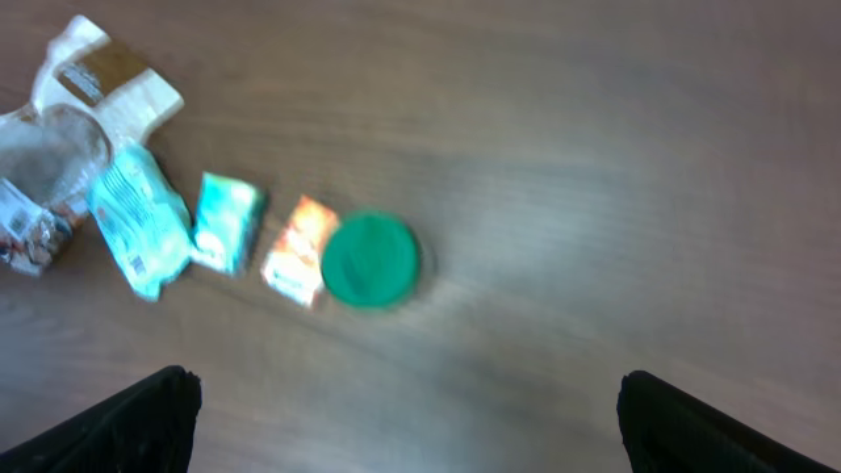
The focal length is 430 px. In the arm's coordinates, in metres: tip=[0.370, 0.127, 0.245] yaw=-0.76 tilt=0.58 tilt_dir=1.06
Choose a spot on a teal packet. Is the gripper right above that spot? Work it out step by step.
Teal packet: pixel (138, 209)
Where the gripper would land: (467, 318)
Gap right in the image ≈ -0.289 m
Gap up in the image ≈ 0.089 m
Image right, in the arm's axes = (cos(yaw), sin(yaw)) = (cos(-0.76), sin(-0.76)) = (0.725, -0.689)
Image up, in the arm's axes = (-sin(yaw), cos(yaw)) = (0.689, 0.725)
Move = gap right × image right + gap up × image up = -0.289 × (0.725, -0.689) + 0.089 × (0.689, 0.725) = (-0.148, 0.264) m
Target = tip + move = (0.370, 0.127) + (-0.148, 0.264) = (0.222, 0.391) m
Distance to move = √((-0.148)² + 0.264²) = 0.303 m
Lined up (within 0.02 m)? 0.303 ≥ 0.02, so no
